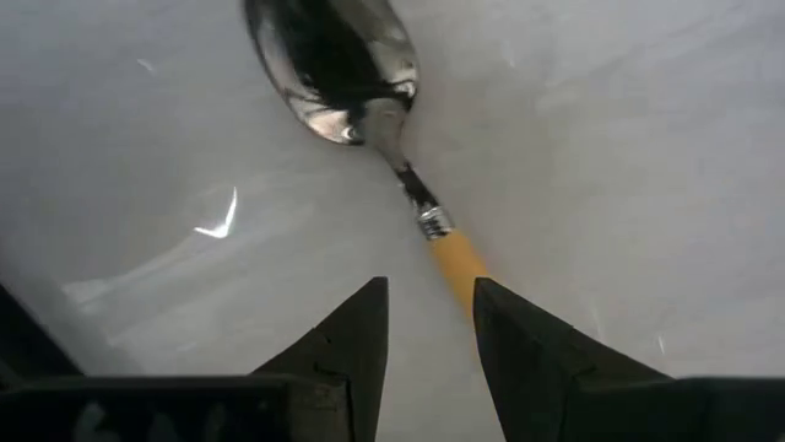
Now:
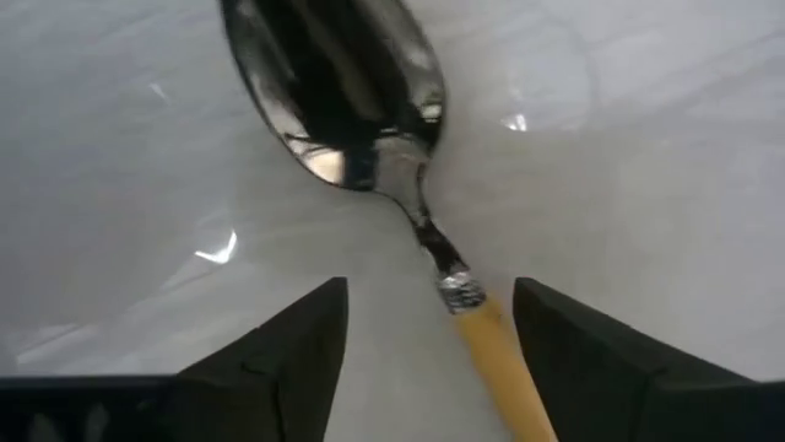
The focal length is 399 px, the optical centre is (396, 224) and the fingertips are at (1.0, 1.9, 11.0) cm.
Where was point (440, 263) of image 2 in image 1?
[416, 200]
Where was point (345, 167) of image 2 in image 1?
[339, 126]
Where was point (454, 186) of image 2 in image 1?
[427, 136]
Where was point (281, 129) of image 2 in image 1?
[287, 95]
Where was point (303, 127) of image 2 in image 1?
[303, 91]
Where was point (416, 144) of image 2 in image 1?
[397, 102]
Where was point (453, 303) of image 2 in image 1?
[429, 232]
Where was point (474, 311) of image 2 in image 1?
[446, 237]
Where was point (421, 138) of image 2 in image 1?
[401, 98]
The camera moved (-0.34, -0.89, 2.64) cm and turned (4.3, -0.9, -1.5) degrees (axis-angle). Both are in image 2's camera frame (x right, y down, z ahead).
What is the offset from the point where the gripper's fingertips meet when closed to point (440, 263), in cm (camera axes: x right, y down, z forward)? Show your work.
In image 1: (416, 200)
Lens distortion: small
Without the rotation = (416, 200) rotated by (-4.3, 0.9, 1.5) degrees = (422, 231)
Shift in y = 231 - 263 = -32 px
Pixels from centre = 231 - 224 = 7 px
Depth = (focal length * move down - pixels from centre * move ahead) / shift = (399 * (-0.89) - 7 * 2.64) / (-32) = (-355.11 - 18.48) / (-32) = -373.59 / (-32) = 11.7 cm
Right of the camera = (x - centre x) * depth / focal length = (440 - 396) * 11.7 / 399 = 1.3 cm
Down from the camera = (y - centre y) * depth / focal length = (263 - 224) * 11.7 / 399 = 1.1 cm
From the fingertips = (right, down, depth) - fingertips = (1.3, 1.1, 11.7) - (1.0, 1.9, 11.0) = (0.3, -0.8, 0.7) cm
Would the fingertips close on that exact spot? maybe
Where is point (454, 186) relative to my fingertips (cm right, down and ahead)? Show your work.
In image 1: (427, 136)
Lens distortion: small
Without the rotation = (427, 136) rotated by (-4.3, 0.9, 1.5) degrees = (435, 168)
Shift in x = 435 - 454 = -19 px
Pixels from centre = 435 - 396 = 39 px
Depth = (focal length * move right - pixels from centre * move ahead) / shift = (399 * (-0.34) - 39 * 2.64) / (-19) = (-135.66 - 102.96) / (-19) = -238.62 / (-19) = 12.6 cm
Right of the camera = (x - centre x) * depth / focal length = (454 - 396) * 12.6 / 399 = 1.8 cm
Down from the camera = (y - centre y) * depth / focal length = (186 - 224) * 12.6 / 399 = -1.2 cm
From the fingertips = (right, down, depth) - fingertips = (1.8, -1.2, 12.6) - (1.0, 1.9, 11.0) = (0.8, -3.1, 1.6) cm
Would the fingertips close on that exact spot? no
